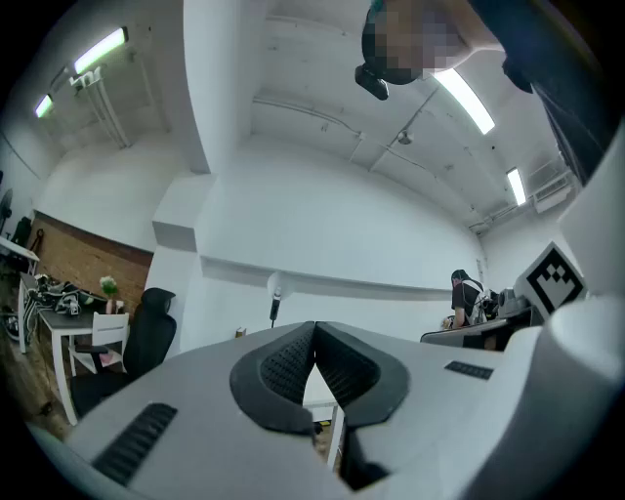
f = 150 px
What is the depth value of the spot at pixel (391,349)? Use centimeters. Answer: Approximately 6.3 cm.
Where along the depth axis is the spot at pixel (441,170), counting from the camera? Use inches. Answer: Roughly 61.5 in.
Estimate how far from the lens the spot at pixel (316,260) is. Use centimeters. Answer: I'd say 122.6 cm.
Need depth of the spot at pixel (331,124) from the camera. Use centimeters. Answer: 137.4 cm or so.
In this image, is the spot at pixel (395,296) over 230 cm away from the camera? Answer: no
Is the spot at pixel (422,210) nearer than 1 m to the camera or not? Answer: no
